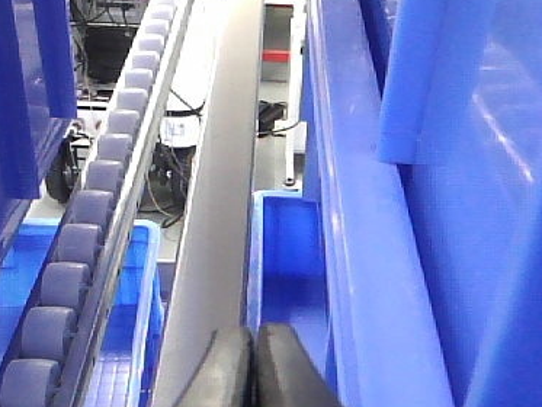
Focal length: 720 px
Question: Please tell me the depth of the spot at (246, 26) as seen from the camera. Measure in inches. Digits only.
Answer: 30.9

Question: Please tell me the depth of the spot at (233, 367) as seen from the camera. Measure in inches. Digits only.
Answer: 3.9

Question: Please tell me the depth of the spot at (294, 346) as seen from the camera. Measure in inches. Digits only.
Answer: 4.2

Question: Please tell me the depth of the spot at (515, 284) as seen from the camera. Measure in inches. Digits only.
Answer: 3.3

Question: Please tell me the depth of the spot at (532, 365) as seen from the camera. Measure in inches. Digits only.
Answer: 3.5

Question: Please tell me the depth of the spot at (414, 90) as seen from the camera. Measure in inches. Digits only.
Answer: 7.7

